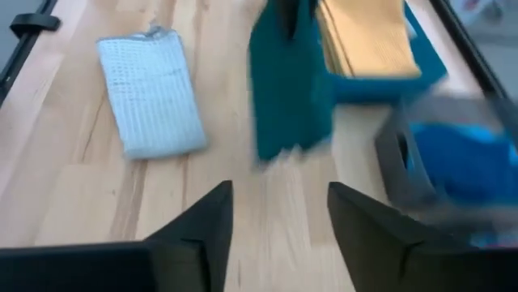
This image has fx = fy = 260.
Side of the dark teal cloth at pixel (292, 88) with respect to the end effector: left or right? Format: JSON

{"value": "right"}

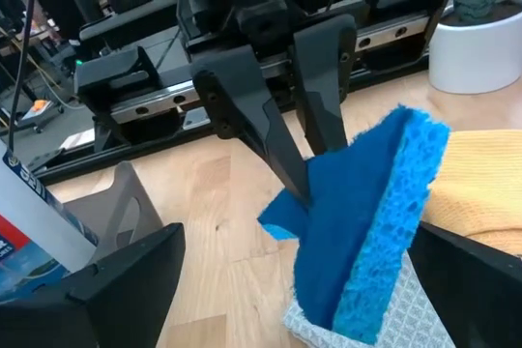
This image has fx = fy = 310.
Side of the white bottle at pixel (22, 242) with respect to the end effector: left or right? Format: JSON

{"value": "left"}

